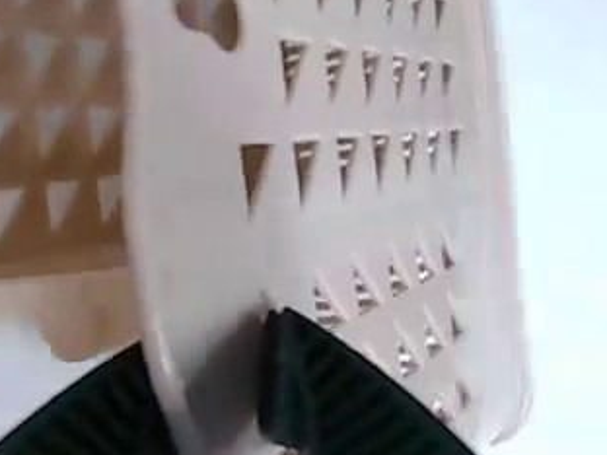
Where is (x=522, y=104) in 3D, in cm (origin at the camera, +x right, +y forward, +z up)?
(8.0, 33.0, 4.5)

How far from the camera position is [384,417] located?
0.367 ft

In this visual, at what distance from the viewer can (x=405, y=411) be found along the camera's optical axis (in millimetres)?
113

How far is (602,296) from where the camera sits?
0.343m

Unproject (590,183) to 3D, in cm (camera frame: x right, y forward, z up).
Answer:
(10.9, 34.3, 1.7)

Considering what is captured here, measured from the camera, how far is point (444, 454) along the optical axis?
104 mm

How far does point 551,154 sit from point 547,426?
0.100 metres

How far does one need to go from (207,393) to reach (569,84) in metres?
0.256

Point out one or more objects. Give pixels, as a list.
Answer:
- tan perforated basket [327, 102]

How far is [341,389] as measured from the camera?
0.118 meters

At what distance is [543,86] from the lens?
33.5 centimetres

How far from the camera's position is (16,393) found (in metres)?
0.235

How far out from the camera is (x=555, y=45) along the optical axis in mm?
339
